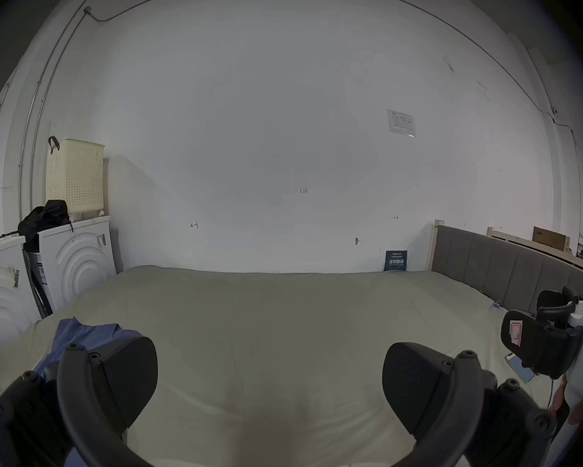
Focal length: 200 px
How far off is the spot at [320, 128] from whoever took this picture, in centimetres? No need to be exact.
108
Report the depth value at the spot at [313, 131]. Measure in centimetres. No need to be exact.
107
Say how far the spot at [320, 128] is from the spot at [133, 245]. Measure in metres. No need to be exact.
1.41
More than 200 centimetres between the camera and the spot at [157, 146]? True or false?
false
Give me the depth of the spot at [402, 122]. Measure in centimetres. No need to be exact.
110
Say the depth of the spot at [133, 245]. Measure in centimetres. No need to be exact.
108
